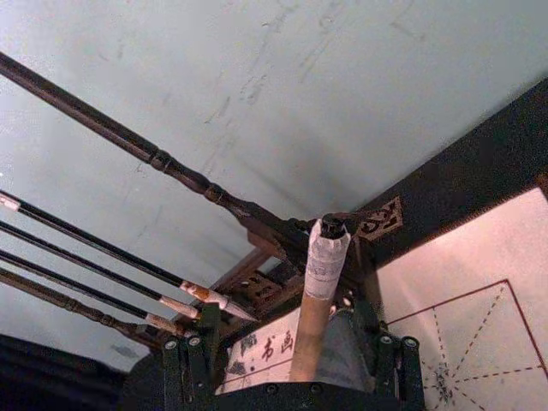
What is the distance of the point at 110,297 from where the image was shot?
0.324 metres

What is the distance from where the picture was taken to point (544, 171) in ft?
0.704

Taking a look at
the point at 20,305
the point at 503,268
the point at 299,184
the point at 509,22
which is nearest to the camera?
the point at 503,268

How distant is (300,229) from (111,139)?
0.148 metres

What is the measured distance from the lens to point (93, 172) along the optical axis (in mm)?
391

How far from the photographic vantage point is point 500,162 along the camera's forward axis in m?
0.246

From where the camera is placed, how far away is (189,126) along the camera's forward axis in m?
0.330

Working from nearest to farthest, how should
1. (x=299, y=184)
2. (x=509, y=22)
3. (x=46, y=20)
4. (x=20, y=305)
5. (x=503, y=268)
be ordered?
(x=503, y=268), (x=509, y=22), (x=46, y=20), (x=299, y=184), (x=20, y=305)

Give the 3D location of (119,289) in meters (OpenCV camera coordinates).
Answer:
(-0.271, 0.149, 0.595)

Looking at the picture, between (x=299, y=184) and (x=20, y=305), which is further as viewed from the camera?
(x=20, y=305)

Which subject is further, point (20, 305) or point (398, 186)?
point (20, 305)

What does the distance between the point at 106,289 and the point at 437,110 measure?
23.16 inches

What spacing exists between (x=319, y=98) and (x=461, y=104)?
11.8cm

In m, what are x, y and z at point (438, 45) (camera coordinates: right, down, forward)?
(0.125, -0.120, 0.251)

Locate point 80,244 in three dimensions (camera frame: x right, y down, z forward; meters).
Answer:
(-0.288, 0.058, 0.505)

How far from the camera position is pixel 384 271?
0.940 ft

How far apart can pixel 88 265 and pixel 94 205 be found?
0.554 ft

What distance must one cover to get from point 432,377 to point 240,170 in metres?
0.251

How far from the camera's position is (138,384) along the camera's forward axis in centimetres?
75.4

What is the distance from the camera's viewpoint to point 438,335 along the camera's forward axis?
0.218 m

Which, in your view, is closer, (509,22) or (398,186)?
(509,22)

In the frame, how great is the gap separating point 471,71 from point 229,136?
0.702ft

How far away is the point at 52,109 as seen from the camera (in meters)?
0.334
